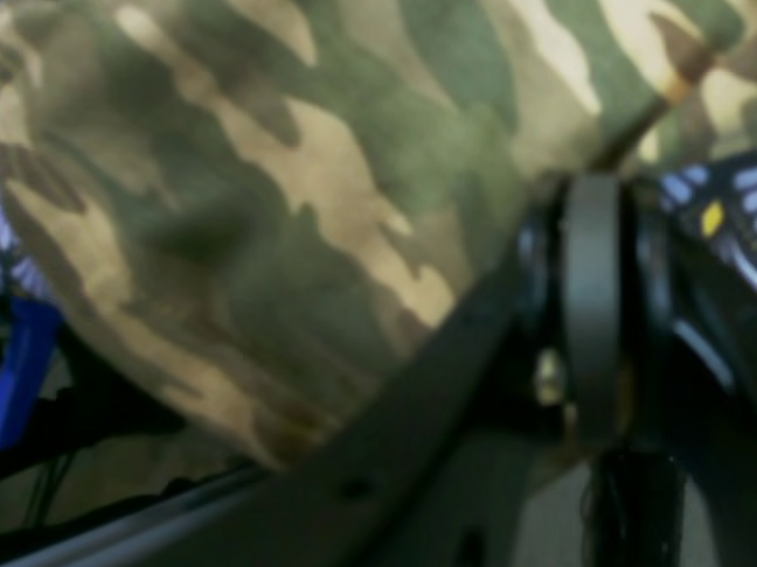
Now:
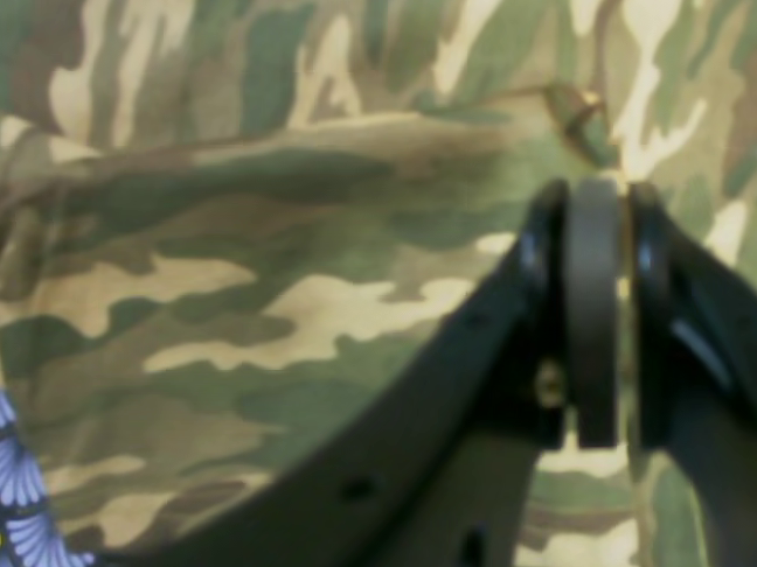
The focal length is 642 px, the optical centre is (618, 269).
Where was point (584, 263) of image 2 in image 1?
moved
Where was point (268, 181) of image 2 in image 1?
out of view
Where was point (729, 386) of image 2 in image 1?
on the gripper
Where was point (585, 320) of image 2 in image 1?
moved
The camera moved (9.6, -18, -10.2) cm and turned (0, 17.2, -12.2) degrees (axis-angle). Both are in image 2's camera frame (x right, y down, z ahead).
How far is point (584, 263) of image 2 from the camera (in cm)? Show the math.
Same point in image 1: it moved, so can't triangulate
Depth by eye ≈ 9.1 cm
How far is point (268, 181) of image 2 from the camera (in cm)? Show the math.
Same point in image 1: out of view, so can't triangulate
Depth by eye ≈ 19.6 cm
